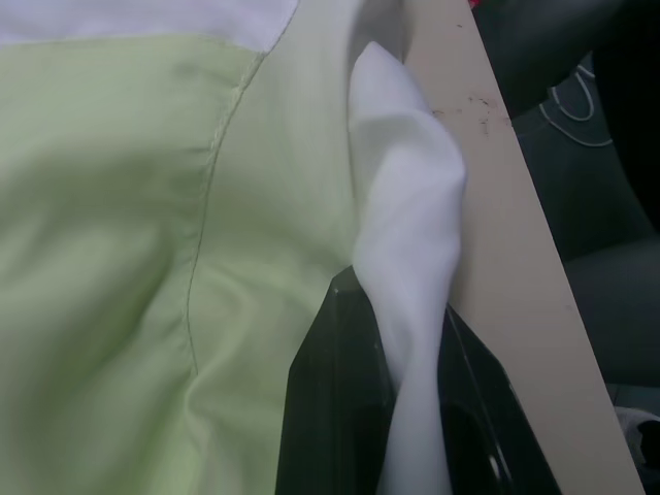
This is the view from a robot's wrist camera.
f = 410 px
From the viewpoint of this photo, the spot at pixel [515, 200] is 11 centimetres away.
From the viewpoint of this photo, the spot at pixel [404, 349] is 7 centimetres away.
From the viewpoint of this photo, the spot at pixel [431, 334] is 6 centimetres away.
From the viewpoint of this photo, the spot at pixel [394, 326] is 7 centimetres away.
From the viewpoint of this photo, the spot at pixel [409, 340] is 7 centimetres away.
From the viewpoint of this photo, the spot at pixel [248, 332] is 9 centimetres away.
